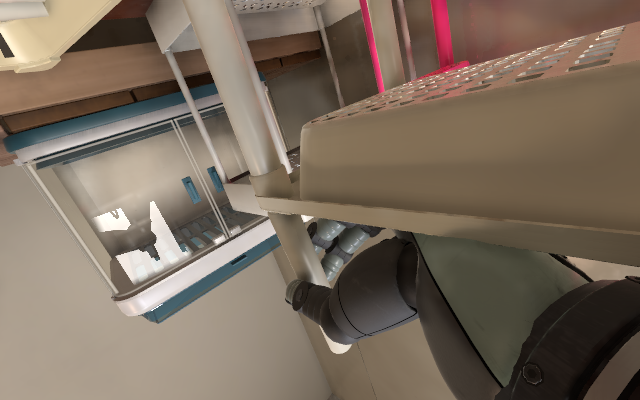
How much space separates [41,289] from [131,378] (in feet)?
1.466

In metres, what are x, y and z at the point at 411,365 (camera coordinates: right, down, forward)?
(0.333, 0.602, 1.044)

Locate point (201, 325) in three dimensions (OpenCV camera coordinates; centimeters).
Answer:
(-50.0, 52.9, 121.0)

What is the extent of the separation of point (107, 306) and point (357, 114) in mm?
1209

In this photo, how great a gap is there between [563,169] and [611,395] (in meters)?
0.046

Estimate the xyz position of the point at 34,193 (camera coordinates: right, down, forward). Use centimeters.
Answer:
(-84.1, -1.9, 84.5)

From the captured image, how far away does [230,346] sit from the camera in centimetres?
130.7

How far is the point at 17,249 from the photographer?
828 mm

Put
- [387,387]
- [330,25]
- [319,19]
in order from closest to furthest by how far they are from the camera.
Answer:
[319,19]
[330,25]
[387,387]

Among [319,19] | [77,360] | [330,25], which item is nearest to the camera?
[319,19]

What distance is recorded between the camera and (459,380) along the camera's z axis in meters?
0.071

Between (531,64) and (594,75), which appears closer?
(594,75)

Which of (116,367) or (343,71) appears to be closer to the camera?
(343,71)

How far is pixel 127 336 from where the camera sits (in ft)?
3.373

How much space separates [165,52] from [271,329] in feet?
4.483

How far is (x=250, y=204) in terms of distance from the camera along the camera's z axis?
0.429 meters

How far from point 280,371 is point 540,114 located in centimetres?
173.4

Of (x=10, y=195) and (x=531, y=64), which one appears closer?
(x=531, y=64)

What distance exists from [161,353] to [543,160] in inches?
54.10

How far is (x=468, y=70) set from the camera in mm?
156

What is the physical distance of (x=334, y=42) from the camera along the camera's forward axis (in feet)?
2.130

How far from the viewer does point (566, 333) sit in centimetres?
5.3

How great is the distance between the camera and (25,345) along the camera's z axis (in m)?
0.851
